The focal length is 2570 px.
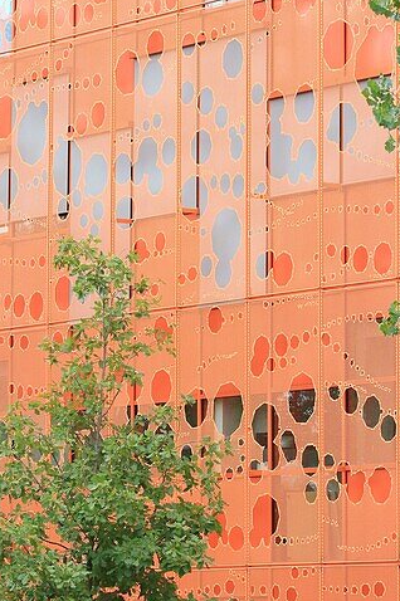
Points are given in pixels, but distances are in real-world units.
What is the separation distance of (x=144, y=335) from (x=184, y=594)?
10.4ft

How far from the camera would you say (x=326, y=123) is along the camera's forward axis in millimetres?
29156

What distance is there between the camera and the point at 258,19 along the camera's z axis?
30243 millimetres

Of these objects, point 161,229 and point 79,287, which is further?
point 161,229

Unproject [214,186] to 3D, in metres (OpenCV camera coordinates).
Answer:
(0.17, -1.35, 30.50)

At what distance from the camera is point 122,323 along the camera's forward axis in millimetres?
24437

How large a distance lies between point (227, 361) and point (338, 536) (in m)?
2.84

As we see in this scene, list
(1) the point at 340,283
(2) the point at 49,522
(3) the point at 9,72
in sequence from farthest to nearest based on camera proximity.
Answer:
1. (3) the point at 9,72
2. (1) the point at 340,283
3. (2) the point at 49,522

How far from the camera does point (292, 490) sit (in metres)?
29.1

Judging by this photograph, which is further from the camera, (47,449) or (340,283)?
(340,283)

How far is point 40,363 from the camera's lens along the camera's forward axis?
33.1m

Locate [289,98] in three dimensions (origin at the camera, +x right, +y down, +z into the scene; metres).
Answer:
(1.04, -2.33, 29.71)

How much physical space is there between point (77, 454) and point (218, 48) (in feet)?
26.3

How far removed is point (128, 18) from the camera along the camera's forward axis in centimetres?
3221

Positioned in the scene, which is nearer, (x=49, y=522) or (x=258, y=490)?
(x=49, y=522)

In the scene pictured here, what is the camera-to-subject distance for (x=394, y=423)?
27951mm

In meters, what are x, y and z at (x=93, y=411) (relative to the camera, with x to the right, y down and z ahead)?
(-1.00, 1.04, 24.12)

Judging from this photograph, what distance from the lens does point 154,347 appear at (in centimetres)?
3050

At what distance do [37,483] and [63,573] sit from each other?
3.83ft

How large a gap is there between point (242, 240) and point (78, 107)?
3826 millimetres

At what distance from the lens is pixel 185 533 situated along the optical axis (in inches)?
945

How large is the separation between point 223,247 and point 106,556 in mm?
7342

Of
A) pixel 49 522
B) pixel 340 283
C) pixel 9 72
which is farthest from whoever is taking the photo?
pixel 9 72
